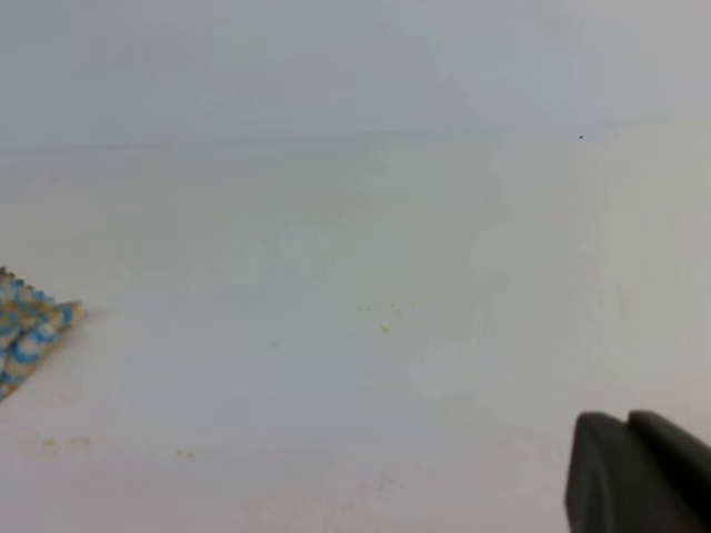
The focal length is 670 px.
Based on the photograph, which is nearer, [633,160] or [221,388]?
[221,388]

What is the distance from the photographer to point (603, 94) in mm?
598

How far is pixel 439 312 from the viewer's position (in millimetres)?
414

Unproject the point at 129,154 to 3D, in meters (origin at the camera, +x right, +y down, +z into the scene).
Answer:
(-0.186, -0.114, 0.591)

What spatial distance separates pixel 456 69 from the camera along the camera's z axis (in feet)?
1.887

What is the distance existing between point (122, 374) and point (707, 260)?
0.380 metres

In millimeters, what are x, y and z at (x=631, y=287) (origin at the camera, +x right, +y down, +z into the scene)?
(183, 1, 433)

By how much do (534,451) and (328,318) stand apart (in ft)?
0.472

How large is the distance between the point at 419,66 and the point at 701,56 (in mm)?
244

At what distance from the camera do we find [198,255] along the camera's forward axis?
18.36 inches

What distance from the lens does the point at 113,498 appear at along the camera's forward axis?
313mm

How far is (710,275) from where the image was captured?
17.41 inches

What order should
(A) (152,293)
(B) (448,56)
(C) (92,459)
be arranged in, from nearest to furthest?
(C) (92,459) < (A) (152,293) < (B) (448,56)

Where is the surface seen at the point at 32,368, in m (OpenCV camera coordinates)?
(-0.170, 0.045, 0.373)

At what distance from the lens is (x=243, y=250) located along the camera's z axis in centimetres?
47.1

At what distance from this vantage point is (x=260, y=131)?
597 millimetres

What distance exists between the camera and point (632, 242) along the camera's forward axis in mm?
473

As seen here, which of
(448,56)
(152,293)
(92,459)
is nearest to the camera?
(92,459)

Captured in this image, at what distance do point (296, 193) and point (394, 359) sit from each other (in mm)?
200

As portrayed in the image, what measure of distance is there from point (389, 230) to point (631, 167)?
0.731 feet

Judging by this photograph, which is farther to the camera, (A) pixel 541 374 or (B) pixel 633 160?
(B) pixel 633 160

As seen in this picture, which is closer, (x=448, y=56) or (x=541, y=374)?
(x=541, y=374)

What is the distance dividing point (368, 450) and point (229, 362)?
9.9 centimetres
